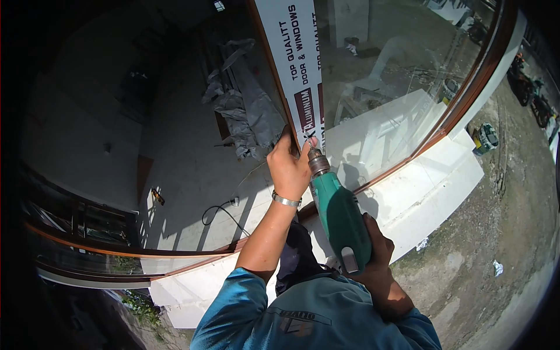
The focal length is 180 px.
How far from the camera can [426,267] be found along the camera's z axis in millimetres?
1113

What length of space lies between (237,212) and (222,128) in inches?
32.32

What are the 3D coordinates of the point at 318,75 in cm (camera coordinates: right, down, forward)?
(2.8, -12.0, 20.0)

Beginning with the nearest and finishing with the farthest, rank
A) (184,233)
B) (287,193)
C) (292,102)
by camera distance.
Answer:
(292,102) < (287,193) < (184,233)

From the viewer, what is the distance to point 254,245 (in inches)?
12.22

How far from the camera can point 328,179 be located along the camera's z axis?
0.783ft

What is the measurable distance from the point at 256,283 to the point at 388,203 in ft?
3.704

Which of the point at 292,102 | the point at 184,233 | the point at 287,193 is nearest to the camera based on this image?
the point at 292,102

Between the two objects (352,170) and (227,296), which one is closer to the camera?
(227,296)

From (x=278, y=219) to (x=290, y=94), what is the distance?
0.671ft

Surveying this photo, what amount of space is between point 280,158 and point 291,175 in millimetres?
33

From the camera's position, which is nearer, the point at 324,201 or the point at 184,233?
the point at 324,201

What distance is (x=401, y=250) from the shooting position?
3.779 ft

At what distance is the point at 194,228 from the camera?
49.63 inches

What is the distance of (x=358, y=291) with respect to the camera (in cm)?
36.1

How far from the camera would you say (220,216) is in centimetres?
128.2

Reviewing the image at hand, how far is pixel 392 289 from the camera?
0.252m

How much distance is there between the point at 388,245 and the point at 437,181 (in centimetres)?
142.7

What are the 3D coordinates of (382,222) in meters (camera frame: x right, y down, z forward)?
(0.620, 0.363, 1.160)

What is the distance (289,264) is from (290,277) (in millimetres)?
48

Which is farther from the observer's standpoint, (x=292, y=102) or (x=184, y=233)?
(x=184, y=233)

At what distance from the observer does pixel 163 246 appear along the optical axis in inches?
47.35

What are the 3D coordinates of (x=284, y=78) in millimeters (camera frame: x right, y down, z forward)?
(-14, -105, 184)
